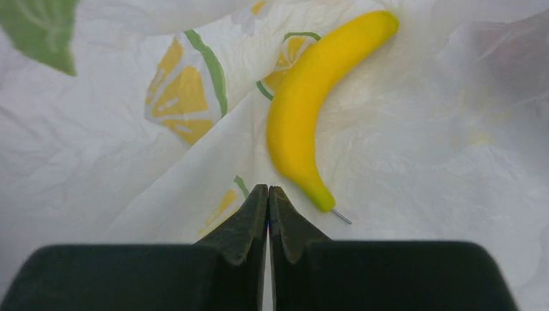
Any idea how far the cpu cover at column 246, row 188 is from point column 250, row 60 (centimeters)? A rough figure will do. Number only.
not found

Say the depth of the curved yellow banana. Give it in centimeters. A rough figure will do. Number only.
23

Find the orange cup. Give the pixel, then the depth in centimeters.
not in frame

